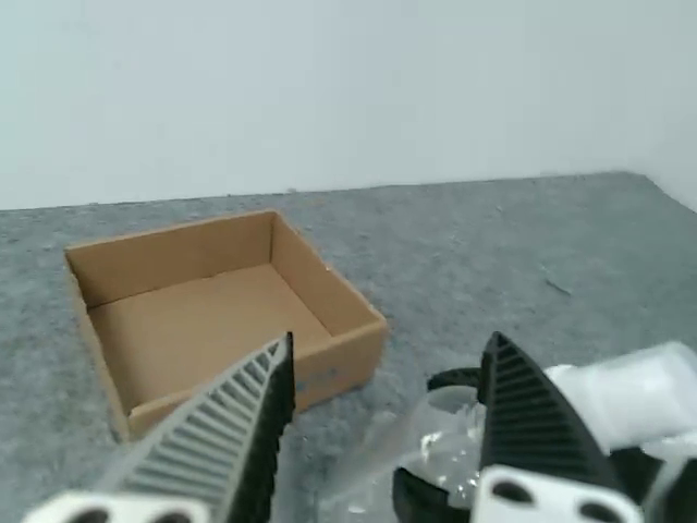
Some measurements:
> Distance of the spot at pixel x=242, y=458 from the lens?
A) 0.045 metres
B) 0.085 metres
B) 0.085 metres
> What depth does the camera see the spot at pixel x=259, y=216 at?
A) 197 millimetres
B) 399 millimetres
B) 399 millimetres
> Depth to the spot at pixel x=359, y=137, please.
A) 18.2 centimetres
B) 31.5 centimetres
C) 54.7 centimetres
C) 54.7 centimetres
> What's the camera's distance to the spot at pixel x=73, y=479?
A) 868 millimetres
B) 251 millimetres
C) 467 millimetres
B) 251 millimetres
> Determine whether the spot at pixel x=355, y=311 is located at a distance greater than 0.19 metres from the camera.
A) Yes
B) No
A) Yes
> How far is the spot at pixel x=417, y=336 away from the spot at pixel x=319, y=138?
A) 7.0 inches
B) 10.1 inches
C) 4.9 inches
B) 10.1 inches
